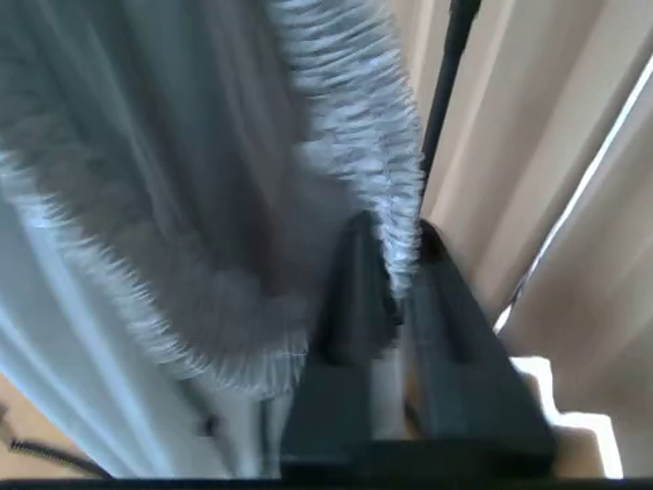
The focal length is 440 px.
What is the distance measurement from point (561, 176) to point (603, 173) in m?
0.07

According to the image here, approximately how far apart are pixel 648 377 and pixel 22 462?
48.83 inches

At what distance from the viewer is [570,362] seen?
0.86 m

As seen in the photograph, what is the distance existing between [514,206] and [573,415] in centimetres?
50.1

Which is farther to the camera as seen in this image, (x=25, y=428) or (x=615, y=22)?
(x=25, y=428)

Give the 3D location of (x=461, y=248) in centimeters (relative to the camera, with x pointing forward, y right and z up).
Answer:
(95.8, 30.0, -0.8)

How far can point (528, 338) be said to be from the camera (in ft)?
3.04

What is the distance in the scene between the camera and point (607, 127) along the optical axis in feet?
1.87

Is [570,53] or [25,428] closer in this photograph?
[570,53]

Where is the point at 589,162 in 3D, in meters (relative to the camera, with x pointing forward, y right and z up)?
(0.616, 0.383, 0.120)

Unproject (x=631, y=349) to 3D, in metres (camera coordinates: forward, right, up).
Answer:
(0.718, 0.524, -0.179)

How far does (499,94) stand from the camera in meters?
0.67

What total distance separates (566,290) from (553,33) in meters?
0.45

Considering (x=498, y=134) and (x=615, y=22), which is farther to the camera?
(x=498, y=134)

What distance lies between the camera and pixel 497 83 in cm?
66.5

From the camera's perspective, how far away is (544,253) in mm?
777

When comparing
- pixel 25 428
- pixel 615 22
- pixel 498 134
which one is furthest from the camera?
pixel 25 428

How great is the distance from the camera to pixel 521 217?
77.6cm

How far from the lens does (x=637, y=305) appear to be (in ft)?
2.19

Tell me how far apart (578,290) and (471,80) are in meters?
0.41

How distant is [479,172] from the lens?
0.79 meters

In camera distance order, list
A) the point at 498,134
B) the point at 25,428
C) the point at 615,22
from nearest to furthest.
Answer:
1. the point at 615,22
2. the point at 498,134
3. the point at 25,428

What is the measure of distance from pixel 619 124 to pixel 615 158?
0.05m
